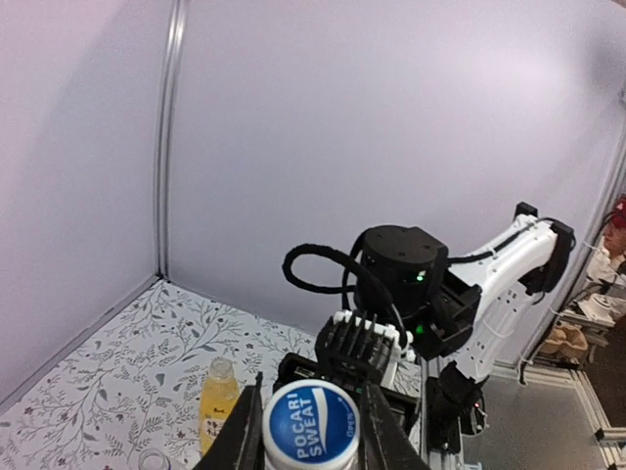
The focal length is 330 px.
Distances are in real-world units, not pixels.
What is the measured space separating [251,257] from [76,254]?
0.413 metres

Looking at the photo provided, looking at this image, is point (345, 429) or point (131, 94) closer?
point (345, 429)

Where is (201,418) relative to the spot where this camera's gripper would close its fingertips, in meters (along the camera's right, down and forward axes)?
(-0.149, 0.205, 0.299)

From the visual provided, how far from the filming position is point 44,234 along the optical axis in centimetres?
46.7

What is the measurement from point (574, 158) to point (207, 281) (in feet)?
3.107

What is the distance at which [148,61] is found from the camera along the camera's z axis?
23.97 inches

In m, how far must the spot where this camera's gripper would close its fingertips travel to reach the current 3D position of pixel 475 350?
0.512

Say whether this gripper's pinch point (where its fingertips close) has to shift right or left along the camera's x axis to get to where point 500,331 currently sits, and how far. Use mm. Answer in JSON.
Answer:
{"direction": "right", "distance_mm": 304}

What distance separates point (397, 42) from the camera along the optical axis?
563 mm

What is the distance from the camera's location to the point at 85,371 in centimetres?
50.7

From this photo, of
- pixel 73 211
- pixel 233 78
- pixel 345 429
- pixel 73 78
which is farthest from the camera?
pixel 233 78

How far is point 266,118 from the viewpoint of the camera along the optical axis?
68.3cm

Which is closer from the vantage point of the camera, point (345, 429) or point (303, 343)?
point (345, 429)

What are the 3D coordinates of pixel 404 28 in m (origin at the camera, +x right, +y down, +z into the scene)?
(0.184, -0.391, 0.550)

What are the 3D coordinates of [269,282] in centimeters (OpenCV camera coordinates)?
(-10.0, 12.9, 82.3)

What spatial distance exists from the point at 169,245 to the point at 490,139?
830 mm

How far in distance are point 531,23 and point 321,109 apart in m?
0.482

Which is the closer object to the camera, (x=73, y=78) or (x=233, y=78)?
(x=73, y=78)

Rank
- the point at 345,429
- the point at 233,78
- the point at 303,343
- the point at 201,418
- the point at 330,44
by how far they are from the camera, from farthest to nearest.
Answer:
1. the point at 303,343
2. the point at 233,78
3. the point at 330,44
4. the point at 201,418
5. the point at 345,429

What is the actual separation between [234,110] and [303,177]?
0.217 m

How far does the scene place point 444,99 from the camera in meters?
0.580

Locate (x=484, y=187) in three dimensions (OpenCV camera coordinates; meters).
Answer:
(0.359, -0.089, 0.618)

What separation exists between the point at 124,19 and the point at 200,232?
541 mm

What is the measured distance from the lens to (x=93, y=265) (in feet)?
2.021

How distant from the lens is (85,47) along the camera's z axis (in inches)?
17.07

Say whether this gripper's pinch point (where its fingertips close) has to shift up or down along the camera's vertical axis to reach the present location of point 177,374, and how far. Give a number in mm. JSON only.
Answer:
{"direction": "down", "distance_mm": 227}

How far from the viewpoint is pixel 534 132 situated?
550mm
